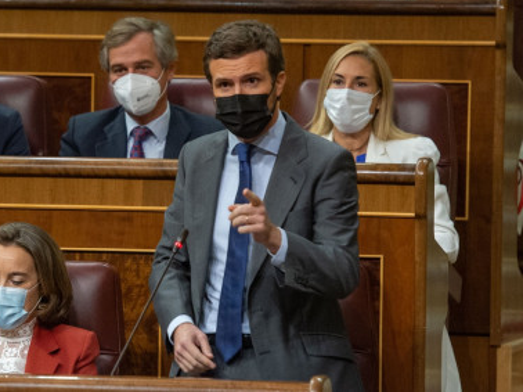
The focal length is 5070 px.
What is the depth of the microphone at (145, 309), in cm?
1011.6
